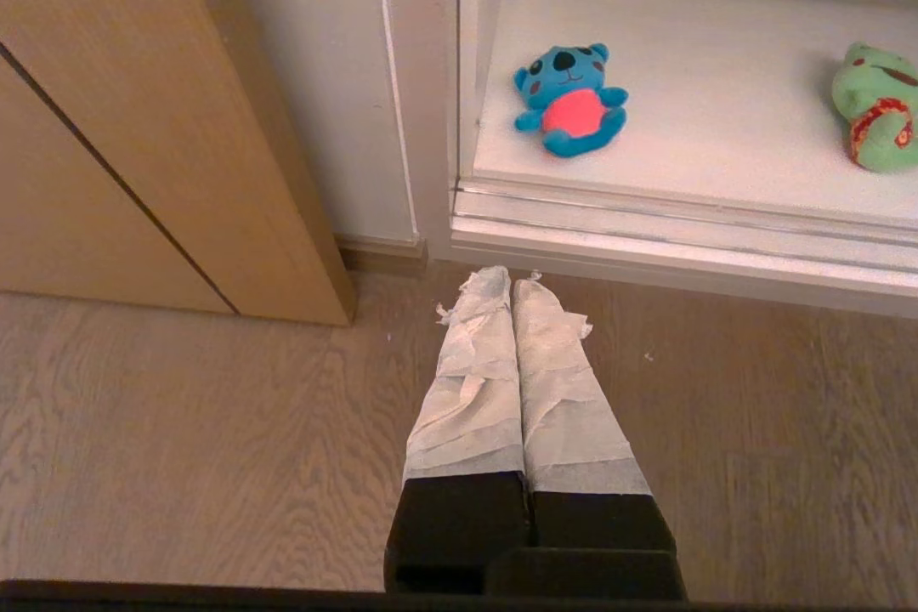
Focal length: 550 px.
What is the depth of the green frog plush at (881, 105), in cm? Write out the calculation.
Real size ≈ 18.9 cm
Opposite edges: (861, 42), (903, 169)
Size in pixels = sqrt((903 - 861)^2 + (169 - 42)^2) = 134 px
Distance from the camera = focal length * real size / size in pixels = 550 * 18.9 / 134 = 77.6 cm
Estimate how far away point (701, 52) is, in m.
0.877
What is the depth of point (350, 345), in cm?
76.4
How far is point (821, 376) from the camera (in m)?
0.743
